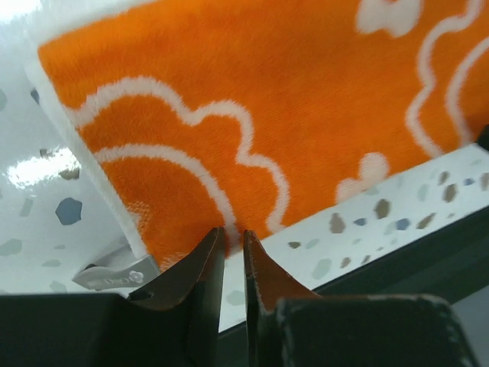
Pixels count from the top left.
How far in the gripper's pointing direction does the towel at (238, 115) lie beyond the fingertips? 3.9 centimetres
In which direction and by how much should the end effector translate sideways to align with the towel? 0.3 centimetres right
